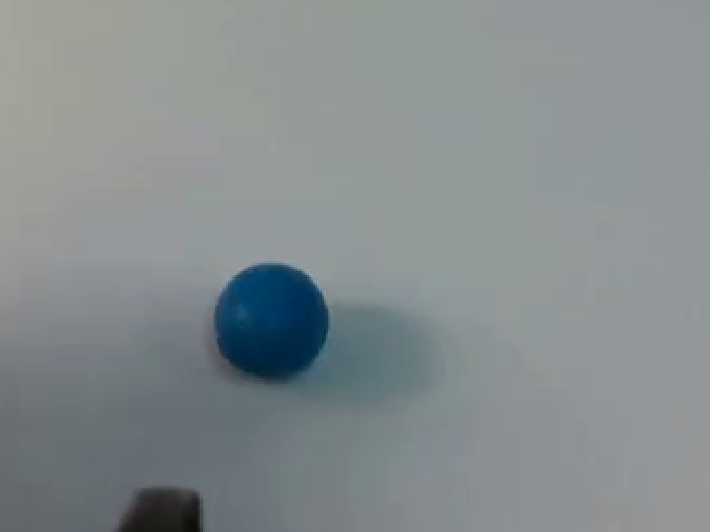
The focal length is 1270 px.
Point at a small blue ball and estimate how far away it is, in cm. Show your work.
Pixel: (272, 318)
Edge pixels: (271, 263), (271, 378)
Span in pixels = 378 - 263 = 115 px
Actual span ~ 4.1 cm
Distance = focal length * actual span / span in pixels = 1270 * 4.1 / 115 = 45.3 cm
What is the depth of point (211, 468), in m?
0.450
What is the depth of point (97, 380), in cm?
46.6
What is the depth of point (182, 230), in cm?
49.8
